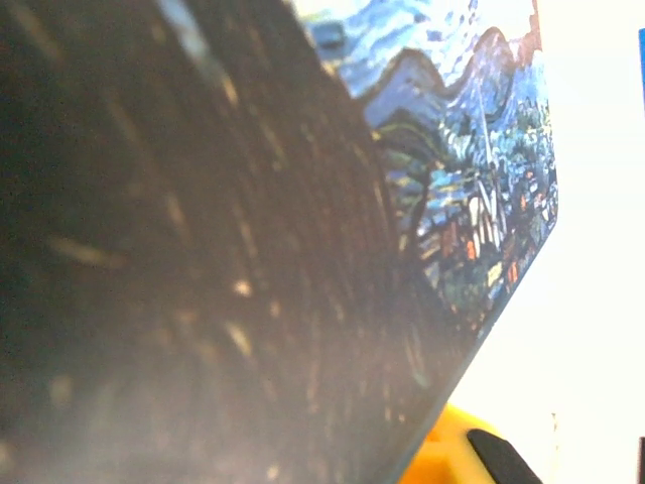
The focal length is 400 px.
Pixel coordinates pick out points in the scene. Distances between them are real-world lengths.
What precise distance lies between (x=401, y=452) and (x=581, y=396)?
0.626 meters

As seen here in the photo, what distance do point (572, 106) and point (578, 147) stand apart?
0.055m

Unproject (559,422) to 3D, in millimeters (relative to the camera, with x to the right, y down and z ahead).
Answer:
(340, 261, 563)

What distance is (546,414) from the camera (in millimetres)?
520

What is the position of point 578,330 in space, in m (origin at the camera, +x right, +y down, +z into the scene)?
(0.350, 0.122, 0.537)

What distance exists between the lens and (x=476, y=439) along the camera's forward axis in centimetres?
6.0

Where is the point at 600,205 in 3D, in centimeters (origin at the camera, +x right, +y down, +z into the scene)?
(36.0, -4.7, 51.0)

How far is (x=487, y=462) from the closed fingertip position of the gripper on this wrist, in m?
0.044

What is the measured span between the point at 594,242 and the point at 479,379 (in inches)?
13.38

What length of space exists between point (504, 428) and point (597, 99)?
425 millimetres

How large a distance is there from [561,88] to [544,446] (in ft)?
1.523

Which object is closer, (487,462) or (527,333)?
(487,462)

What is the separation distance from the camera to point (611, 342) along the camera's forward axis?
51.7 centimetres

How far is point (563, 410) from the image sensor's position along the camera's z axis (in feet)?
1.831

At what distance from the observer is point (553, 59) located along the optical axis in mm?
525

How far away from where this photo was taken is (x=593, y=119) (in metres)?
0.506

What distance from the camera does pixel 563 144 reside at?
526 millimetres

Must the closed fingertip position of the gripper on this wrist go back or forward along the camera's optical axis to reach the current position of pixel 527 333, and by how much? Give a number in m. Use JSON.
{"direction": "forward", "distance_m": 0.359}

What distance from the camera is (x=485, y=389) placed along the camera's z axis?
309mm

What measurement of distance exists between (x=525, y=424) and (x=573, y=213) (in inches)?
11.20

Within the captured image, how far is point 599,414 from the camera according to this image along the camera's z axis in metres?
0.535
